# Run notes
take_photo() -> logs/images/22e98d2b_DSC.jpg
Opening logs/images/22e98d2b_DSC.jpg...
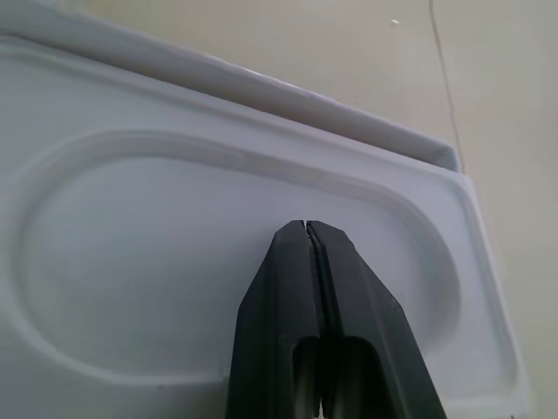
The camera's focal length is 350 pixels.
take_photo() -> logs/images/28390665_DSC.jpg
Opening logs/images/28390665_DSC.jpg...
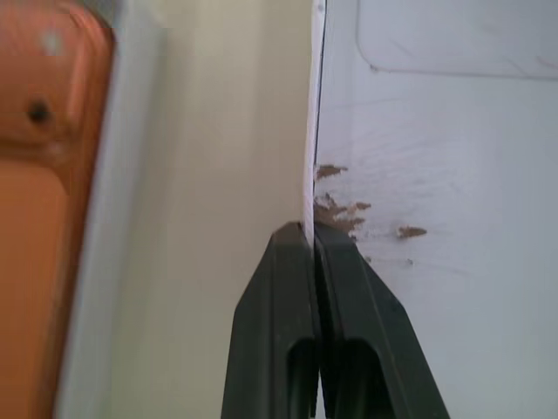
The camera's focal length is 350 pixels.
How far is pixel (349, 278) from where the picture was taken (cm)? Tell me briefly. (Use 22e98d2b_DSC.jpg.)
Pixel (349, 278) sits about 6.7 cm away.
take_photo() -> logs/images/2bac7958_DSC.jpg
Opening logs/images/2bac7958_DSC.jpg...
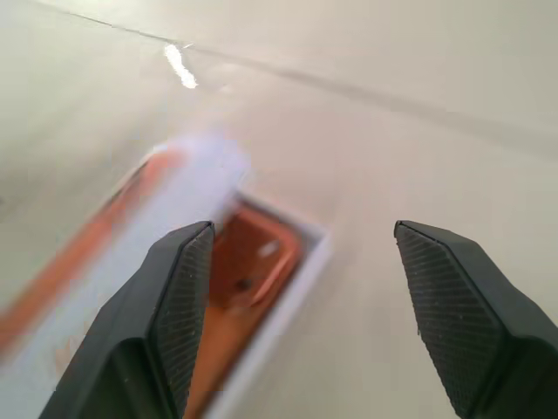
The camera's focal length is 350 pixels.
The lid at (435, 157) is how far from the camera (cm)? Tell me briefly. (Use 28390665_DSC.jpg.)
Looks like 10.7 cm.
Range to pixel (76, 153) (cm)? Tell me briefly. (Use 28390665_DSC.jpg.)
Roughly 8.6 cm from the viewpoint.
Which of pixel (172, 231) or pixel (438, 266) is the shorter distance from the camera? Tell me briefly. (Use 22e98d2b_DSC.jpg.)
It looks like pixel (172, 231) is nearer.
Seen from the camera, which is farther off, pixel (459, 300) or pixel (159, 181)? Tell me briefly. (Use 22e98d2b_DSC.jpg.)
My answer is pixel (459, 300).
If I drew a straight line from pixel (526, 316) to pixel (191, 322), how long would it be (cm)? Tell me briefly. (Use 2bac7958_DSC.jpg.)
Around 6.6 cm, point to point.
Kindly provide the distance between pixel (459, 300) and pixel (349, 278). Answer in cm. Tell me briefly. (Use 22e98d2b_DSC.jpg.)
About 8.0 cm.
